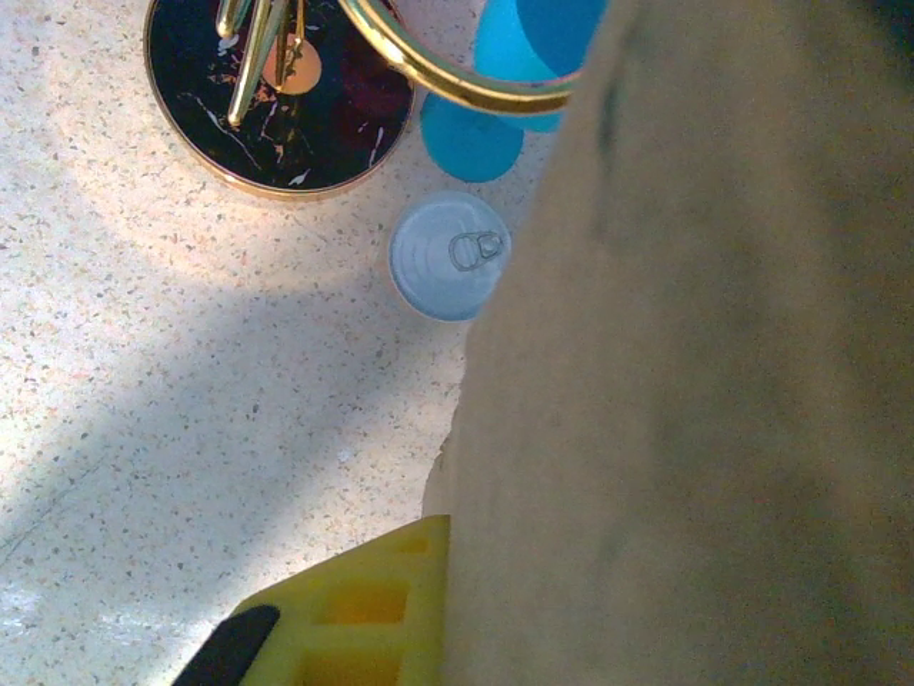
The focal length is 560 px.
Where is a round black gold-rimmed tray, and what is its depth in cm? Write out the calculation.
Position in the image: (306, 146)
Edges: (157, 99), (413, 99)
Span in pixels = 413 - 157 = 256 px
True span: about 14.7 cm
Distance from the camera = focal length * true span / span in pixels = 560 * 14.7 / 256 = 32.2 cm
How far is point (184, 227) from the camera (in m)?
0.33
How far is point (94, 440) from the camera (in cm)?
32.2
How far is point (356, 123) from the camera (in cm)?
34.0
